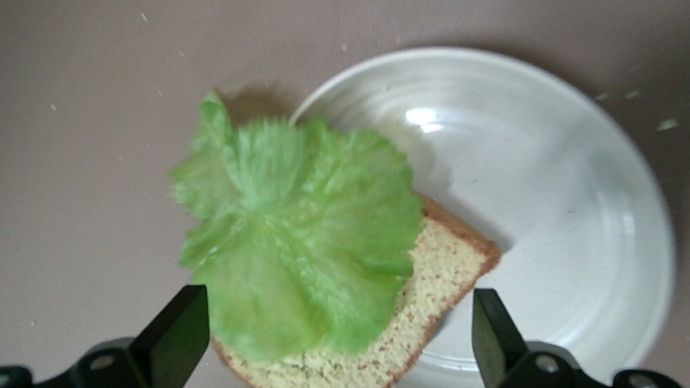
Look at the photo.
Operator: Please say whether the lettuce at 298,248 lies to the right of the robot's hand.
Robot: No
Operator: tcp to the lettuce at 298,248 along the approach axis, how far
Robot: 5 cm
